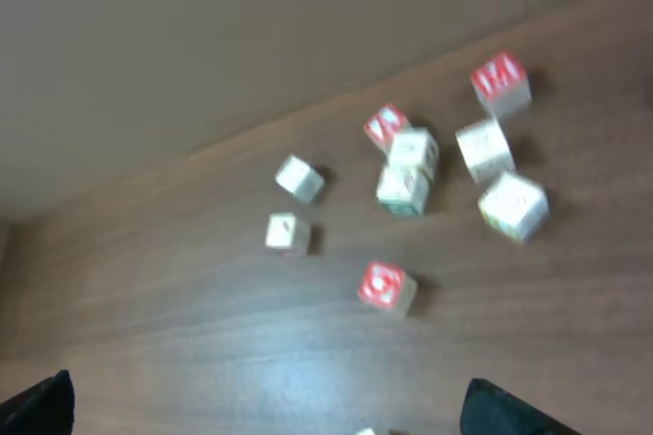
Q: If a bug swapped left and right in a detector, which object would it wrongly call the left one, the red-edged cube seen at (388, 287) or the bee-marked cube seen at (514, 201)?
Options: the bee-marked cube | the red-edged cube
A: the bee-marked cube
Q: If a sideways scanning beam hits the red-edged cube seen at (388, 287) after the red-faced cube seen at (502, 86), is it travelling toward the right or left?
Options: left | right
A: left
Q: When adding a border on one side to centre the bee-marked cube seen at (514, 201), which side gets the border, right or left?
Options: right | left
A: right
